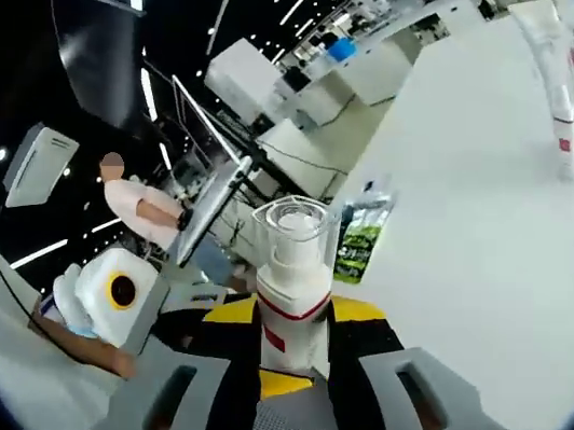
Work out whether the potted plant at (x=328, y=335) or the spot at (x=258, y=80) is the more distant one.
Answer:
Not in this picture
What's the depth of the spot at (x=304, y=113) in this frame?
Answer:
393 centimeters
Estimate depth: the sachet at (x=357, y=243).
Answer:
34 centimeters
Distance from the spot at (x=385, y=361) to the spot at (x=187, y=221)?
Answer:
68 centimeters
